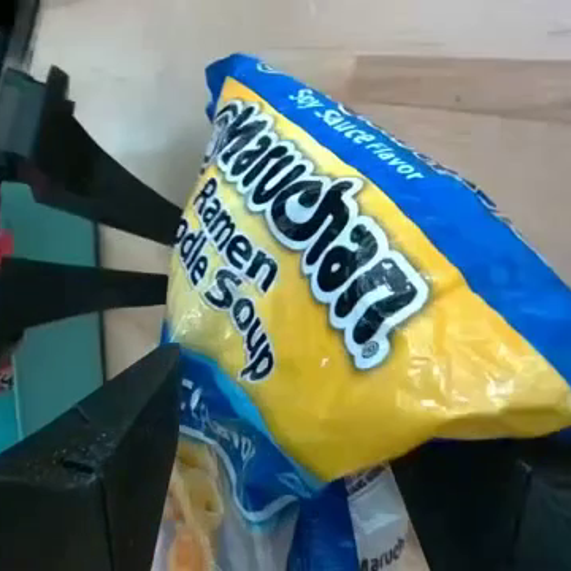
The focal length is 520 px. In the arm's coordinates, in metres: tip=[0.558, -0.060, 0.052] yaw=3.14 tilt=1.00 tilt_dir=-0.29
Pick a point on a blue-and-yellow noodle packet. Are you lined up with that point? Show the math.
Blue-and-yellow noodle packet: pixel (371, 306)
Spot straight below the gripper: (289, 371)
Gap right in the image: about 0.031 m
Gap up in the image: about 0.019 m
Image right, in the arm's axes = (cos(yaw), sin(yaw)) = (cos(3.14), sin(3.14)) = (-1.000, 0.002)
Image up, in the arm's axes = (-sin(yaw), cos(yaw)) = (-0.002, -1.000)
Move = gap right * image right + gap up * image up = 0.031 * (-1.000, 0.002) + 0.019 * (-0.002, -1.000) = (-0.031, -0.019) m
Target = tip + move = (0.558, -0.060) + (-0.031, -0.019) = (0.527, -0.079) m
Length of the move = sqrt((-0.031)^2 + (-0.019)^2) = 0.036 m
Lined up (within 0.02 m)? 0.036 >= 0.02, so no
